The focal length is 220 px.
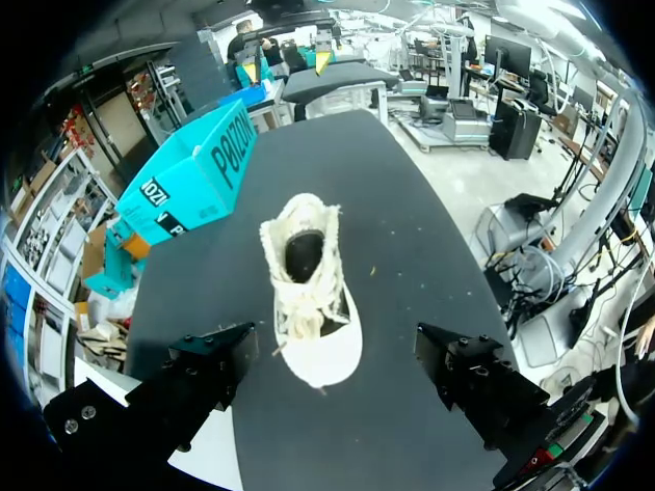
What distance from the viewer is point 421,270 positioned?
10.92 inches

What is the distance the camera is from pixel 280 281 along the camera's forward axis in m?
0.21

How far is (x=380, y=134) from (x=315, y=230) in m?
0.41

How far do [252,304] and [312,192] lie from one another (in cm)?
23.5

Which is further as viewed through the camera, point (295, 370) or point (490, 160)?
point (490, 160)

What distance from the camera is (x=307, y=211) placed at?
335 millimetres

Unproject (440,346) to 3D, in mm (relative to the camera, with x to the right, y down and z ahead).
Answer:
(46, 41, 74)

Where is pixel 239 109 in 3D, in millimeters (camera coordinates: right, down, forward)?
(-260, -400, 518)

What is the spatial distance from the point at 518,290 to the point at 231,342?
3.713ft

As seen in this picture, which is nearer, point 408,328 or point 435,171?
point 408,328

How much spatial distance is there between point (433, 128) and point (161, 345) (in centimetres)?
234.7

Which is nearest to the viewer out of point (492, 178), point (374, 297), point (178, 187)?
point (374, 297)

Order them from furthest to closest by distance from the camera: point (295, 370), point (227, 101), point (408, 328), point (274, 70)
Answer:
1. point (274, 70)
2. point (227, 101)
3. point (408, 328)
4. point (295, 370)

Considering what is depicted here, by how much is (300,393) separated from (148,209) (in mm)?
468

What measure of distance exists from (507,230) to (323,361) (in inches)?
38.19

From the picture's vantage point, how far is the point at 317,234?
0.26 meters

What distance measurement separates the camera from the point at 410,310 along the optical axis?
0.25 m

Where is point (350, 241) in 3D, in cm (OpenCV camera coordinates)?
(3.5, -0.6, 32.9)

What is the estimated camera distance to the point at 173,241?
43.4 centimetres

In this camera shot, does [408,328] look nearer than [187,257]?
Yes

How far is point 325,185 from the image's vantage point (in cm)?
42.0

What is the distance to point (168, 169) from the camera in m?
0.31

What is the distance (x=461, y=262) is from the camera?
0.27 m
